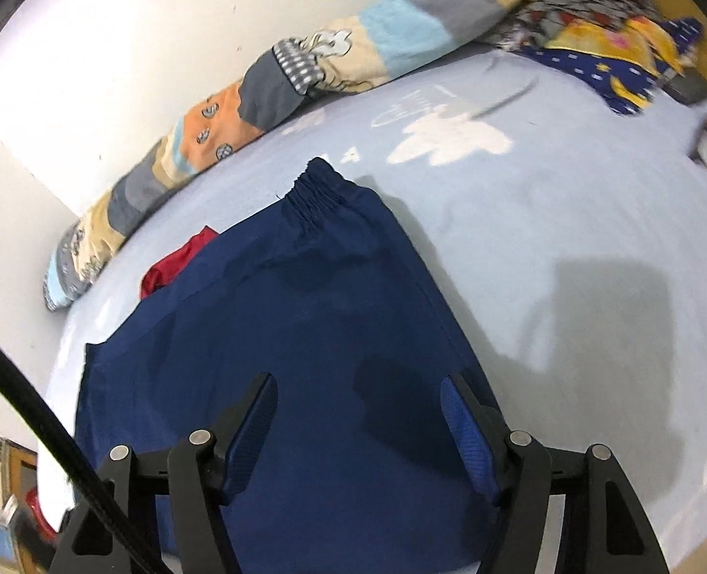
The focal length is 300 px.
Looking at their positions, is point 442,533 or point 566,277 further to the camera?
point 566,277

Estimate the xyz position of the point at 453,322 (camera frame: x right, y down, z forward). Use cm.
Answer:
(5.3, 1.9, 15.1)

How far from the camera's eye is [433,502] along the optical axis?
0.360 feet

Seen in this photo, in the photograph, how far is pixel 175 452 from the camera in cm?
6.1

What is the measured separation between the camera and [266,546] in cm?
11.9

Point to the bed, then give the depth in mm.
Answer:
[583, 207], 168 mm

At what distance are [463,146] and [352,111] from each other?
0.24 metres

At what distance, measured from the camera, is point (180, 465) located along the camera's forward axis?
0.188 ft

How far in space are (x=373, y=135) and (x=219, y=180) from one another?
336 millimetres

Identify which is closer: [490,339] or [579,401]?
[579,401]

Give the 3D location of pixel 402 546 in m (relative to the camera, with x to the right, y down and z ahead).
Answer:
(0.023, 0.123, 0.101)

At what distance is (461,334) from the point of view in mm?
146

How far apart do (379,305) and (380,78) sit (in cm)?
46.9

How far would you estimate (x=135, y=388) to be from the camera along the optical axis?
0.25 meters

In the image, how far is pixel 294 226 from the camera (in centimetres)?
26.0

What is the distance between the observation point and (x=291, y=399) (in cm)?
17.1

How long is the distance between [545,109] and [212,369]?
0.43 meters

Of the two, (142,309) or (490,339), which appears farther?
(142,309)
